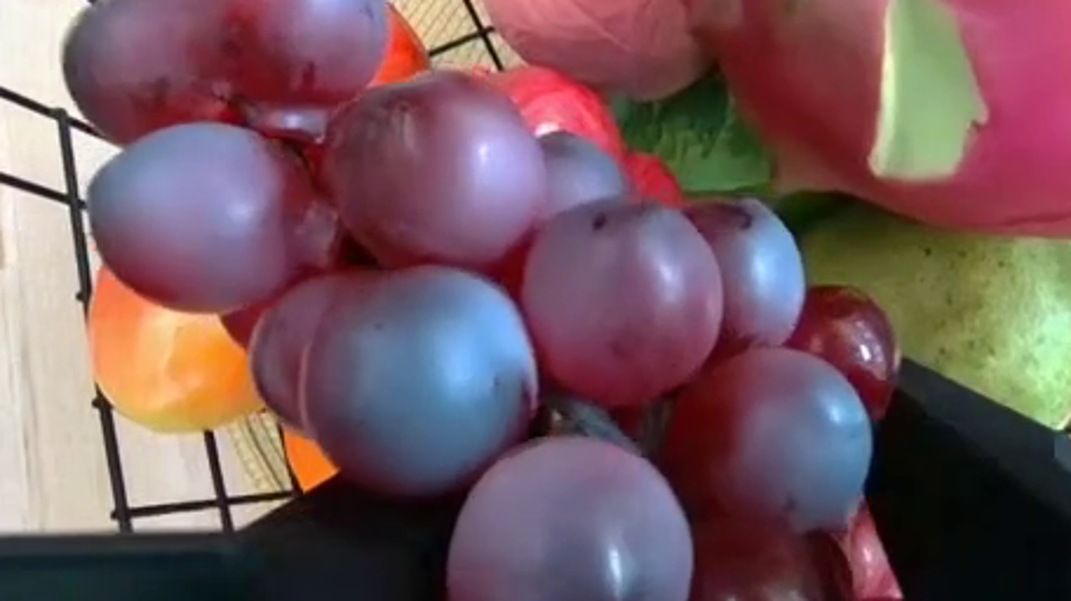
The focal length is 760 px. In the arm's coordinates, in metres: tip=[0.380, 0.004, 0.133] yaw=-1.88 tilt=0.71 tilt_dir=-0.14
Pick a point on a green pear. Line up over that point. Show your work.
Green pear: pixel (989, 299)
Where the gripper would land: (712, 370)
Error right in the image ~ 0.058 m
Error up in the image ~ 0.025 m
Image right, in the arm's axes = (cos(yaw), sin(yaw)) = (cos(-1.88), sin(-1.88)) = (-0.304, -0.953)
Image up, in the arm's axes = (-sin(yaw), cos(yaw)) = (0.953, -0.304)
Move = error right * image right + error up * image up = 0.058 * (-0.304, -0.953) + 0.025 * (0.953, -0.304) = (0.006, -0.063) m
Goal = tip + move = (0.380, 0.004) + (0.006, -0.063) = (0.386, -0.059) m
Length of the move = sqrt(0.006**2 + (-0.063)**2) = 0.063 m
Lined up to begin with (within 0.02 m)? 0.063 >= 0.02, so no
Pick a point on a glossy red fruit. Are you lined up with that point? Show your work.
Glossy red fruit: pixel (844, 332)
Where the gripper would land: (712, 370)
Error right in the image ~ 0.016 m
Error up in the image ~ 0.001 m
Image right, in the arm's axes = (cos(yaw), sin(yaw)) = (cos(-1.88), sin(-1.88)) = (-0.304, -0.953)
Image up, in the arm's axes = (-sin(yaw), cos(yaw)) = (0.953, -0.304)
Move = error right * image right + error up * image up = 0.016 * (-0.304, -0.953) + 0.001 * (0.953, -0.304) = (-0.004, -0.016) m
Goal = tip + move = (0.380, 0.004) + (-0.004, -0.016) = (0.376, -0.012) m
Length of the move = sqrt((-0.004)**2 + (-0.016)**2) = 0.016 m
Lined up (within 0.02 m)? 0.016 < 0.02, so yes
